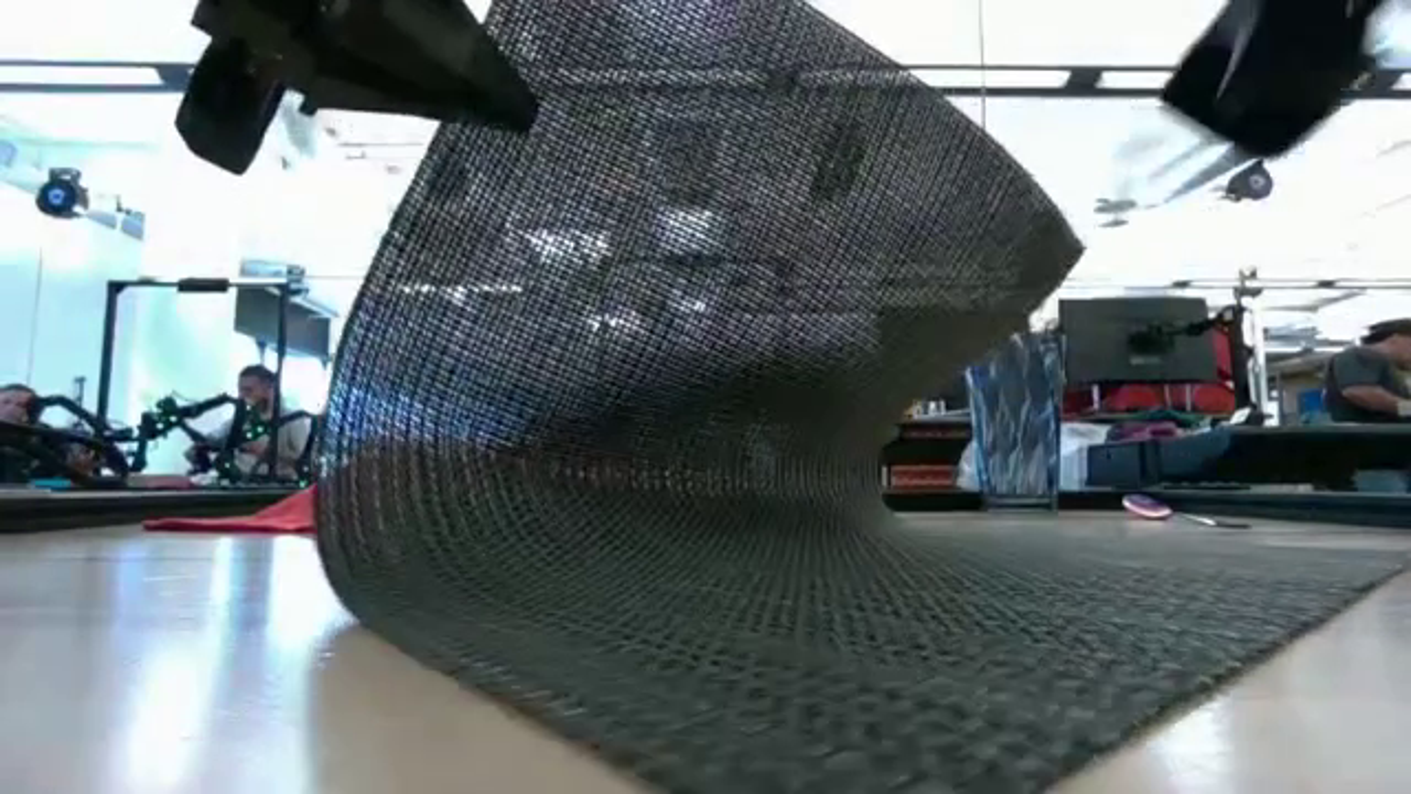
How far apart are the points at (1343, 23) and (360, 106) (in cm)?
35.9
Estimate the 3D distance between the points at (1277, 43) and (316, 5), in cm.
33.3
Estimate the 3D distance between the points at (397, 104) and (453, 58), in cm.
3.0
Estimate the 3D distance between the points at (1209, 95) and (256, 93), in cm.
41.3
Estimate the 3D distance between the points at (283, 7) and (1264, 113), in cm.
40.1
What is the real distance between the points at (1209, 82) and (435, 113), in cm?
34.3
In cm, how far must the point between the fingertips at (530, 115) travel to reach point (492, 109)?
1.9
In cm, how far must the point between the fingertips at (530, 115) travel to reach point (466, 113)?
2.6
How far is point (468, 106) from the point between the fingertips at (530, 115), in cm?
2.6
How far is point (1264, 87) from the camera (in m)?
0.24
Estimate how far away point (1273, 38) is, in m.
0.25
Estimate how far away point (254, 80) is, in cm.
27.6
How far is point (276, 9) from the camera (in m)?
0.23
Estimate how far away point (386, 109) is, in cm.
26.2
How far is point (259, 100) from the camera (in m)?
0.28
